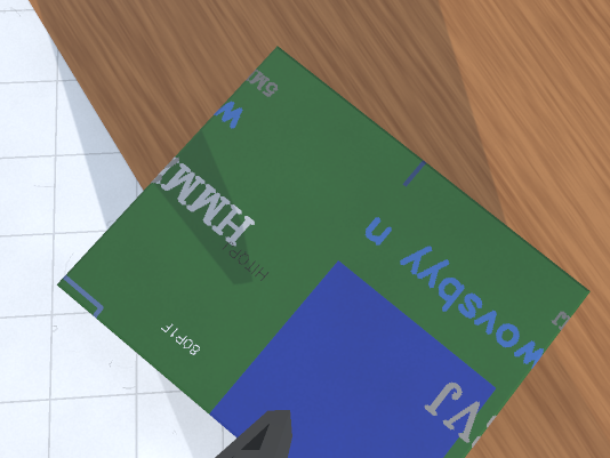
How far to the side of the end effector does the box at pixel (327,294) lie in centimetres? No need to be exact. Should be 5 centimetres to the left.
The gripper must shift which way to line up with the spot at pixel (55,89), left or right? Confirmed: left.
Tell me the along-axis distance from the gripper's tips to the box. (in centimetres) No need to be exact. 3 centimetres ahead.
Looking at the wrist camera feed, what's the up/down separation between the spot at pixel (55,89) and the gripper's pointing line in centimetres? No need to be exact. 5 centimetres up.
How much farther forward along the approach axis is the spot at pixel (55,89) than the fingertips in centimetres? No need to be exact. Estimated 11 centimetres.
